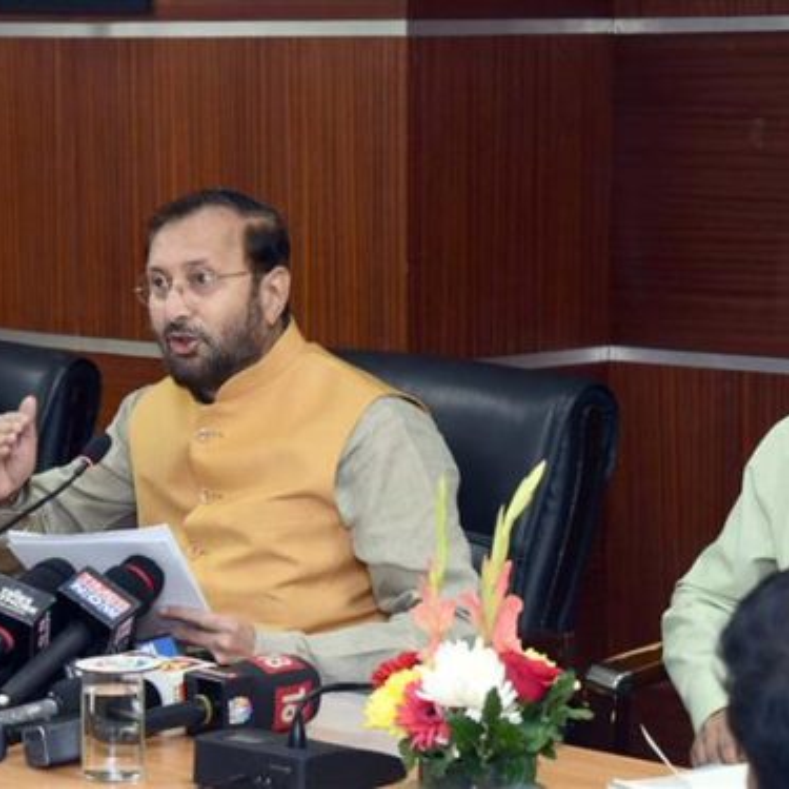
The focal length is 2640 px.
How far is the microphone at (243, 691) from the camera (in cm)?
298.2
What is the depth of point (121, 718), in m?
2.836
